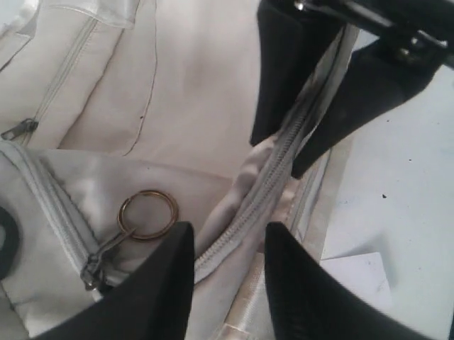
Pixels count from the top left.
The grey zipper slider at x=27, y=125 closer than 200 mm to the fingertips? Write 1 for yes and 0 for no. -> 0
